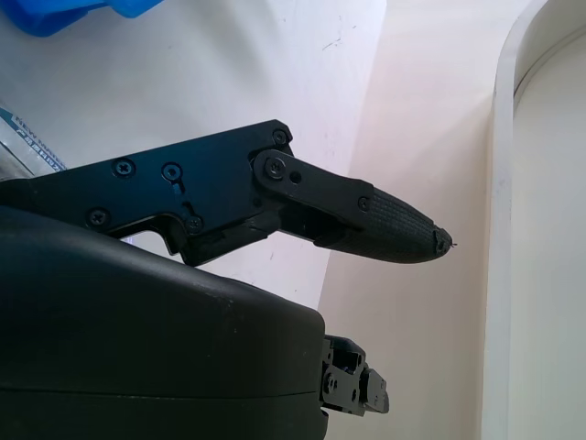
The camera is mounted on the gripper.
The spot at (161, 137) is at a depth of 27 cm.
